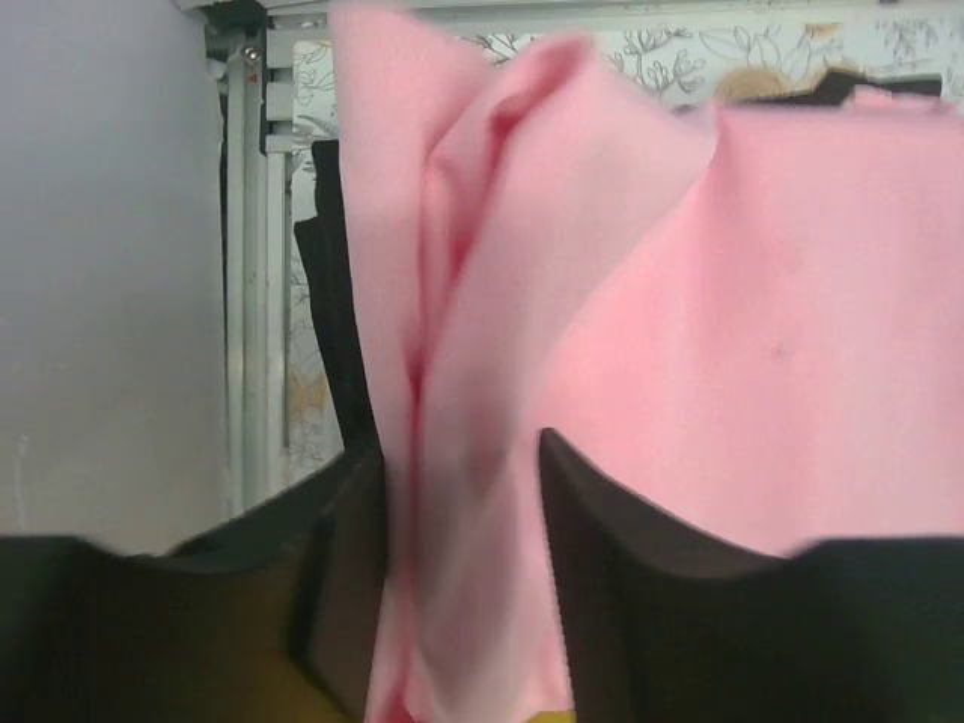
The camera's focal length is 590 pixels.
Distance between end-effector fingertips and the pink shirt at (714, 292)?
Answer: The gap is 10.1 centimeters.
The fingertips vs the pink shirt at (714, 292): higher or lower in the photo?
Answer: In the photo, the fingertips appear lower than the pink shirt at (714, 292).
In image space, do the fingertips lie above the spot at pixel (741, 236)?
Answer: No.
